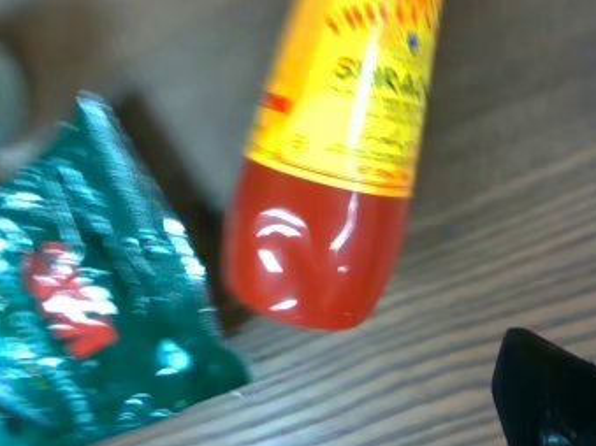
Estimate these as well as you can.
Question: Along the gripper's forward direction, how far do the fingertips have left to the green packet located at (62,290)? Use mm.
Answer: 147 mm.

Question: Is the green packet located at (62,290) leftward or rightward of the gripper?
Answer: Left.

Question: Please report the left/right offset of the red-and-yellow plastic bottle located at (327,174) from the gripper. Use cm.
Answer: Right 3.5 cm.

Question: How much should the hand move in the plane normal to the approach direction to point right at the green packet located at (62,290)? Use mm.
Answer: Left 76 mm and down 105 mm.

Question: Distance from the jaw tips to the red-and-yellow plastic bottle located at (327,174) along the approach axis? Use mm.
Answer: 94 mm.

